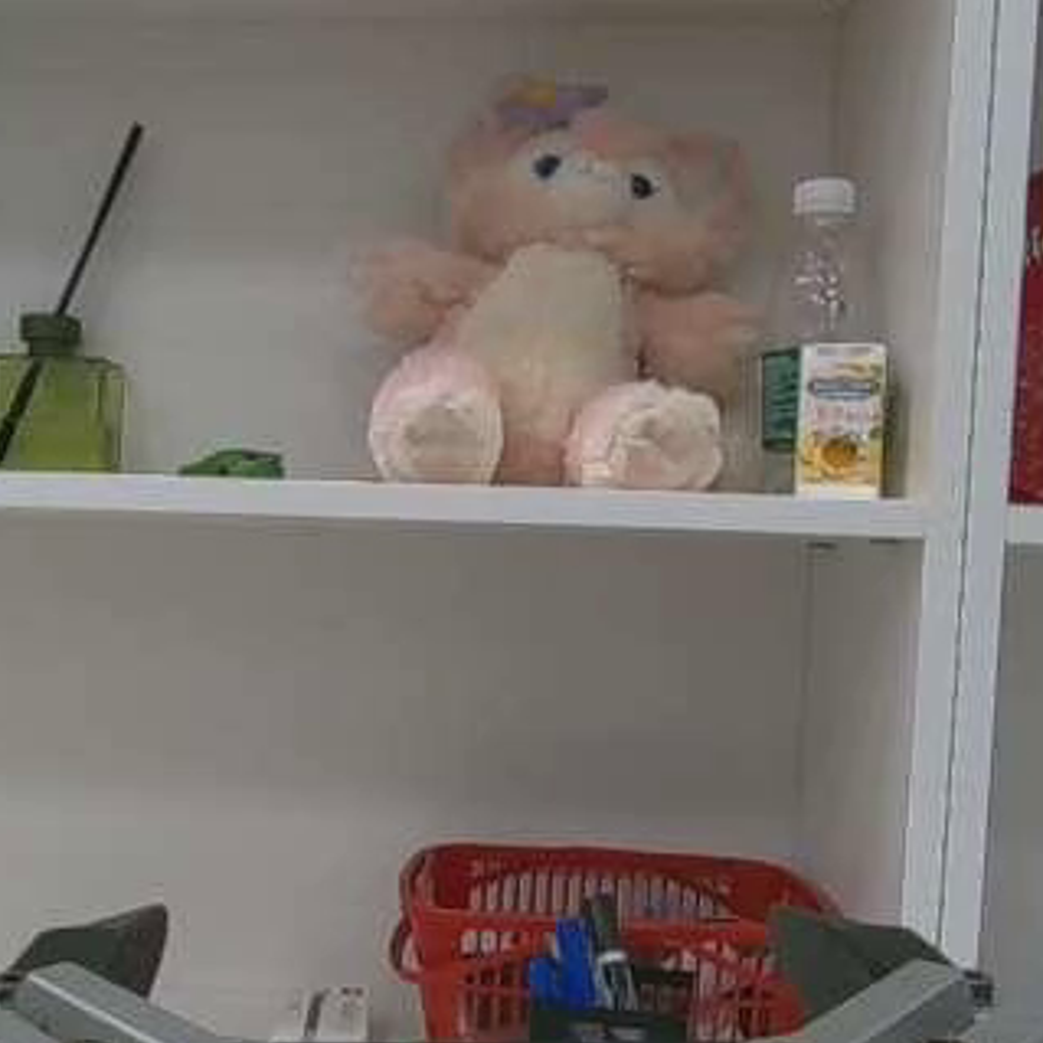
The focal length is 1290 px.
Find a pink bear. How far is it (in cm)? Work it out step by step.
Pixel: (577, 341)
Endpoints: (361, 278), (710, 289)
Size in pixels = sqrt((710 - 361)**2 + (289 - 278)**2) = 349 px
True size ~ 21.8 cm
Distance = focal length * true size / size in pixels = 1290 * 21.8 / 349 = 80.6 cm
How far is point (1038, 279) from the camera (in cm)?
76.5
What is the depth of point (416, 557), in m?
0.878
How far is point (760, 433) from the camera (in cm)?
73.1
